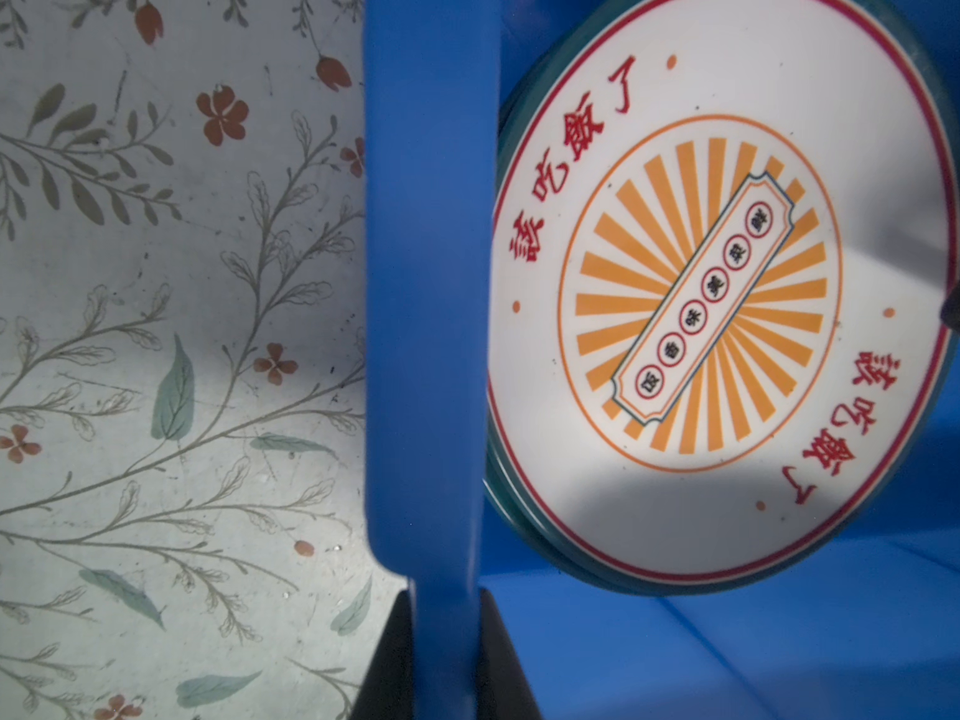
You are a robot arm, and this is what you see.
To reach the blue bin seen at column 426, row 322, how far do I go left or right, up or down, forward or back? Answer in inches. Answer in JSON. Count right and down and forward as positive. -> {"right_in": -0.1, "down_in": -2.6, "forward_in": -0.1}
